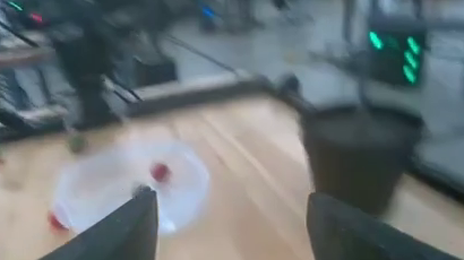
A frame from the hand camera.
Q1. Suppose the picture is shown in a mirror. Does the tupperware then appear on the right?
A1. yes

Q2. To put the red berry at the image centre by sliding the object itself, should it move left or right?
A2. right

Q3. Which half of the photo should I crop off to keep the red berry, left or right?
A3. right

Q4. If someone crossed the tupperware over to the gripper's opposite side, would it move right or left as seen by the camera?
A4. right

